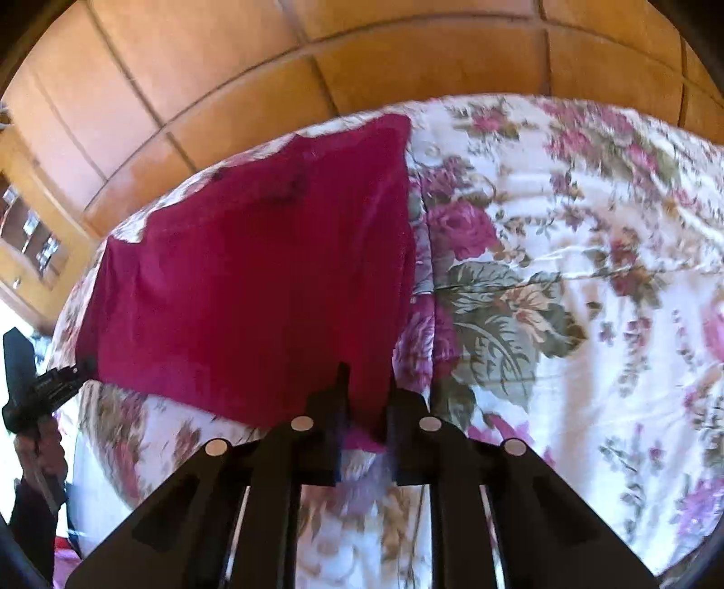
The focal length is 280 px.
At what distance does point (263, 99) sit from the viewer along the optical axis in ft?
1.327

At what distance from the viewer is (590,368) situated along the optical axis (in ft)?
0.342

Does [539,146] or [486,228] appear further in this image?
[539,146]

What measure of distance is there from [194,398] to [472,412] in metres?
0.178

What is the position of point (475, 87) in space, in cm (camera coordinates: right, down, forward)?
(19.8, -36.4, 33.7)

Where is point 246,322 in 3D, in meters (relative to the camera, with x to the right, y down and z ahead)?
(-0.073, 0.012, 0.174)

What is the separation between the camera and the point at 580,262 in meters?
0.137

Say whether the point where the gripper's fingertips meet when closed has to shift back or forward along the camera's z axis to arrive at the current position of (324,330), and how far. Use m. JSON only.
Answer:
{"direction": "forward", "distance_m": 0.025}

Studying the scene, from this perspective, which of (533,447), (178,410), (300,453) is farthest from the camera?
(178,410)

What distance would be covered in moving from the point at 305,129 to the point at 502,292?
1.318ft

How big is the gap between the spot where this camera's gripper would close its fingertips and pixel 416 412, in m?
0.047

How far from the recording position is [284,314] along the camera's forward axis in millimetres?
167

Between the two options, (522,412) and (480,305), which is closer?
(522,412)

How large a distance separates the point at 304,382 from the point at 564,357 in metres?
0.140

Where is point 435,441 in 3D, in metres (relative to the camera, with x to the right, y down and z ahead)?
(0.022, 0.039, 0.071)

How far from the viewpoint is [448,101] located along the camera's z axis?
297mm

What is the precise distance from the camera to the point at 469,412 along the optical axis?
0.121 metres

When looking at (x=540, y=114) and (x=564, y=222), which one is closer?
(x=564, y=222)

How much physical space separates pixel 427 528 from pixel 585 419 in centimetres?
9.2

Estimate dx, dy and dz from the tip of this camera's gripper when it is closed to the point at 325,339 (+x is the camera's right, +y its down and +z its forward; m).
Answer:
(-0.019, -0.017, 0.022)

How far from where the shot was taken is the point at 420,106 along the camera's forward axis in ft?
1.010

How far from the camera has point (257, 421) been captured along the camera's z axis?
0.147 m

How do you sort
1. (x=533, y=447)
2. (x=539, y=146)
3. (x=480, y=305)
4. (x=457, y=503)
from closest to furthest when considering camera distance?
(x=457, y=503)
(x=533, y=447)
(x=480, y=305)
(x=539, y=146)

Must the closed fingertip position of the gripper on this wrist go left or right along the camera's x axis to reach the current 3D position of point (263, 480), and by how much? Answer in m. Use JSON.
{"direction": "left", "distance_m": 0.024}

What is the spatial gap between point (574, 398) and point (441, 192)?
178 mm

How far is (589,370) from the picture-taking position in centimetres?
10.4

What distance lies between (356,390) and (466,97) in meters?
0.402
